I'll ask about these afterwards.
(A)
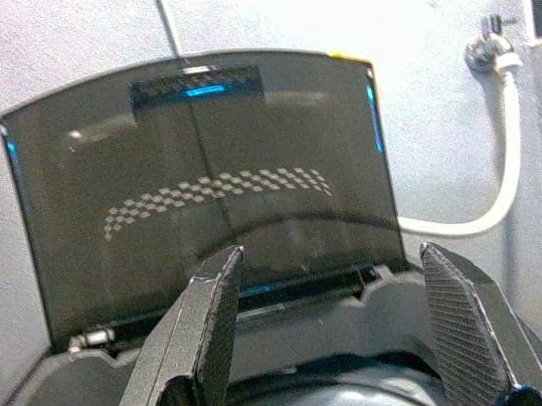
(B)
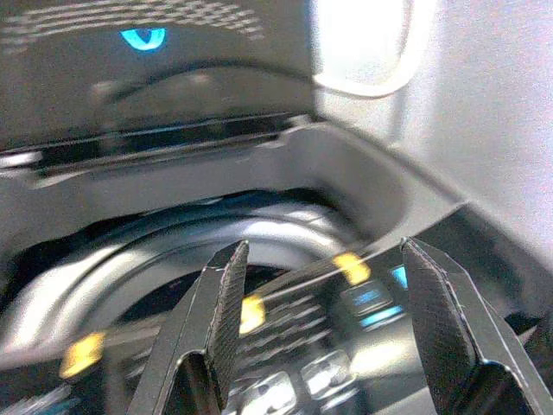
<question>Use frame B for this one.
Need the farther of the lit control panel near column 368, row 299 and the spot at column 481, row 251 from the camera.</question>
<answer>The spot at column 481, row 251.</answer>
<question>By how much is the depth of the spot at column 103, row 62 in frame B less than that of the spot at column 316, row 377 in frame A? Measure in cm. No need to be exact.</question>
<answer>9 cm.</answer>
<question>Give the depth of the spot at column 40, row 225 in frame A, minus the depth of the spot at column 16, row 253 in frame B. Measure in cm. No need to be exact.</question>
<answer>6 cm.</answer>
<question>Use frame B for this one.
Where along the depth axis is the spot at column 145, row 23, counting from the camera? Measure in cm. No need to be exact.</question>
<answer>Approximately 41 cm.</answer>
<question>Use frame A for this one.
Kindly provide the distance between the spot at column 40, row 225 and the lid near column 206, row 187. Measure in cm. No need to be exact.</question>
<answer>Approximately 19 cm.</answer>
